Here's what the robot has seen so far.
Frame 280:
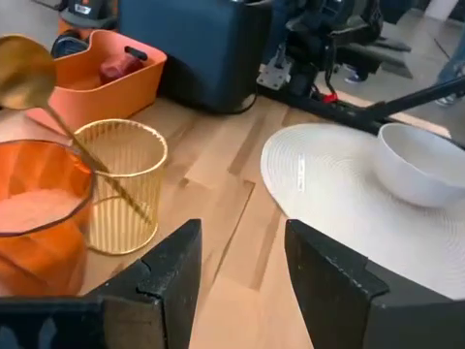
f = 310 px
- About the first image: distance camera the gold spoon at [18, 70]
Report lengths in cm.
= 20.0
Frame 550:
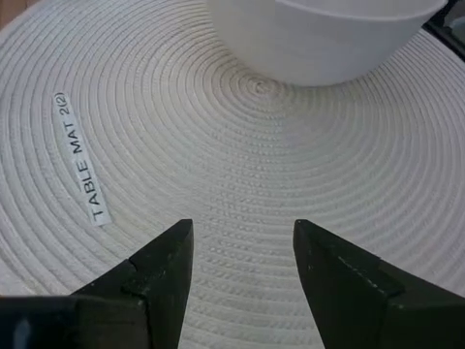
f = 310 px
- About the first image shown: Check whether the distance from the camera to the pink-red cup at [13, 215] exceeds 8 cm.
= Yes.
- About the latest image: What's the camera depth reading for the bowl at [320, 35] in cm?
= 15.3
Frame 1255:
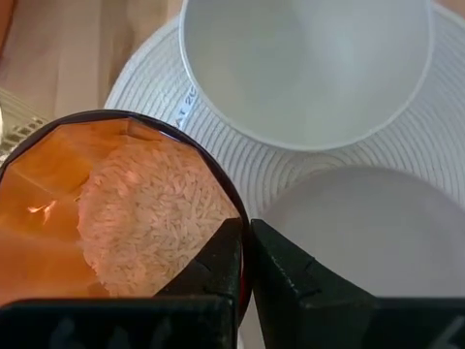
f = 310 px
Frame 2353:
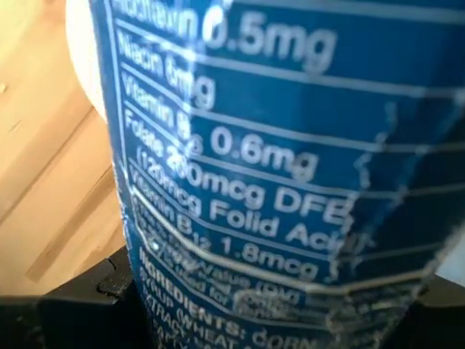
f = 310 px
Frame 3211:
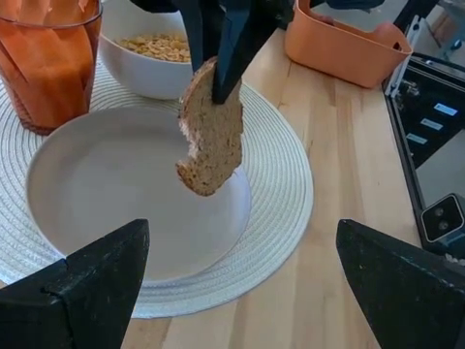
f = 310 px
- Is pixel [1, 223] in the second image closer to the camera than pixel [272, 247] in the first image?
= Yes.
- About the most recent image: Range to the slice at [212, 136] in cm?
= 22.1
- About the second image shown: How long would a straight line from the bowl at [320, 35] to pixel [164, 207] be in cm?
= 11.3
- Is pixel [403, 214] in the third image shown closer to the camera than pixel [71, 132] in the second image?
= No.
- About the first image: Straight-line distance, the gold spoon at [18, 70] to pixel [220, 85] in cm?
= 32.1
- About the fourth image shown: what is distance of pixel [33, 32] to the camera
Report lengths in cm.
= 34.2
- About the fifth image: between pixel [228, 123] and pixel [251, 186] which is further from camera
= pixel [251, 186]
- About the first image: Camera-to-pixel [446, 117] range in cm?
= 329.6
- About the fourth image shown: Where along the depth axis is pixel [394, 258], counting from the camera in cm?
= 5.1
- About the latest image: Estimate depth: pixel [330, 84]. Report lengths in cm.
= 53.6
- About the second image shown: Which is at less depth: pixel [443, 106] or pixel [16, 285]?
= pixel [16, 285]
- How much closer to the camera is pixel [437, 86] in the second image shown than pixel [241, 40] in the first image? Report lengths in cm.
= 20.3
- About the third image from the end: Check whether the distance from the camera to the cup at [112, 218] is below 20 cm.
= Yes.
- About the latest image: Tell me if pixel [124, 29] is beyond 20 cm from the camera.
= Yes.
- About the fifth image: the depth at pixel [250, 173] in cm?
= 33.2
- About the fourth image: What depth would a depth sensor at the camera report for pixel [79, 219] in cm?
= 34.3
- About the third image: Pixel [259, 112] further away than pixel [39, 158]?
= Yes.
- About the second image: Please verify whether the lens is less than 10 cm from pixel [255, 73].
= No.
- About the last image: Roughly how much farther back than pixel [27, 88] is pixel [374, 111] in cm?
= 27.7
